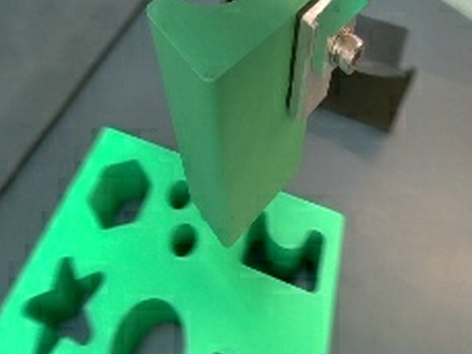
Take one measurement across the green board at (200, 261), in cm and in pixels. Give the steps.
True size ~ 24.1 cm
Opposite edges: (27, 261), (338, 261)
Apparent size = 338 - 27 = 311 px
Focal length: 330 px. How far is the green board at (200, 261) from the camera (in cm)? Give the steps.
Depth = focal length * true size / apparent size = 330 * 24.1 / 311 = 25.6 cm
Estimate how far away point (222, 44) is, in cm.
11.2
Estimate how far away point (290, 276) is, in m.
0.29
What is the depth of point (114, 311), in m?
0.23
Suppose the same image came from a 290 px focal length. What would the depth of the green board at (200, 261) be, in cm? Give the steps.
Depth = focal length * true size / apparent size = 290 * 24.1 / 311 = 22.5 cm
